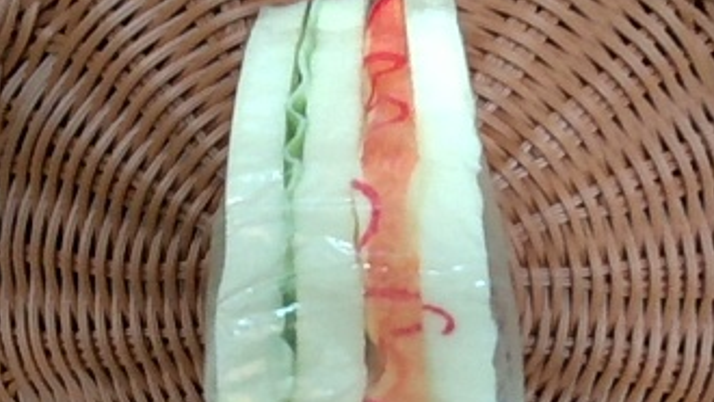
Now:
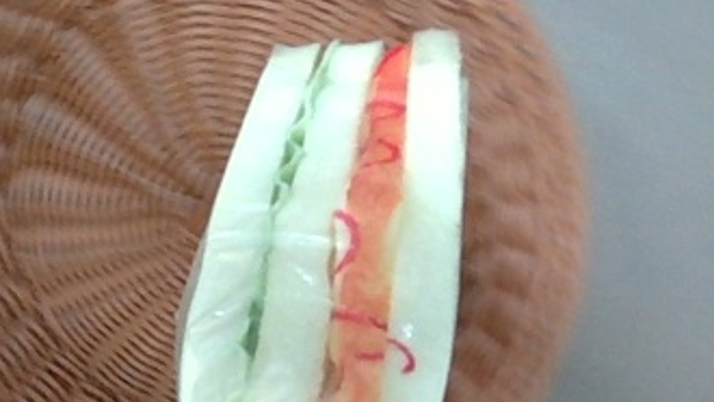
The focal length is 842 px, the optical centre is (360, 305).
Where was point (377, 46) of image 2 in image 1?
moved
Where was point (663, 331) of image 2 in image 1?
out of view
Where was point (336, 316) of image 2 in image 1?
moved
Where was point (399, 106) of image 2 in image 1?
moved
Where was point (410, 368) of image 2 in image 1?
moved
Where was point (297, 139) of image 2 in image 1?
moved
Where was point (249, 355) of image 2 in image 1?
moved
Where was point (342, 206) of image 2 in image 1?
moved
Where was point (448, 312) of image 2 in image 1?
moved
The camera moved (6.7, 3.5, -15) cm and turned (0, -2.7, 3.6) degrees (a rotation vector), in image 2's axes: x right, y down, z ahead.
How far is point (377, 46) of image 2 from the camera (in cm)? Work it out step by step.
Match in image 1: it moved, so can't triangulate
Depth ≈ 19.7 cm
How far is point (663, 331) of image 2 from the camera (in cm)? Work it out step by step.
Match in image 1: out of view, so can't triangulate
Depth ≈ 38.5 cm
